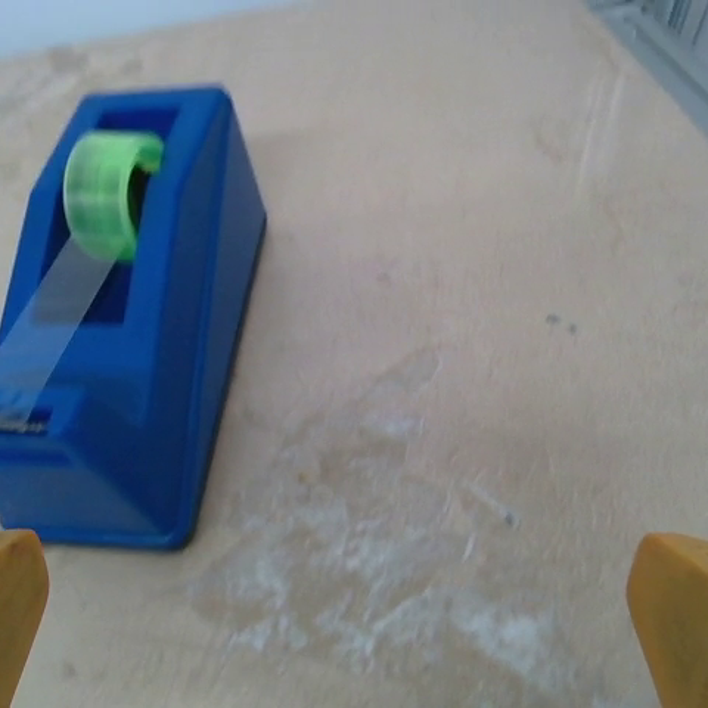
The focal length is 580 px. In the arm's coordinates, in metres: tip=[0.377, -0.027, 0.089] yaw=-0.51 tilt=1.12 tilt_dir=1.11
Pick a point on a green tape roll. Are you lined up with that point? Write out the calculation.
Green tape roll: at (111, 162)
Spot straight below the gripper: (365, 652)
Gap right in the image ~ -0.068 m
Gap up in the image ~ 0.117 m
Image right, in the arm's axes = (cos(yaw), sin(yaw)) = (cos(-0.51), sin(-0.51)) = (0.873, -0.488)
Image up, in the arm's axes = (-sin(yaw), cos(yaw)) = (0.488, 0.873)
Move = gap right * image right + gap up * image up = -0.068 * (0.873, -0.488) + 0.117 * (0.488, 0.873) = (-0.002, 0.135) m
Target = tip + move = (0.377, -0.027) + (-0.002, 0.135) = (0.375, 0.108) m
Length of the move = sqrt((-0.002)**2 + 0.135**2) = 0.135 m
Lined up (within 0.02 m)? 0.135 >= 0.02, so no
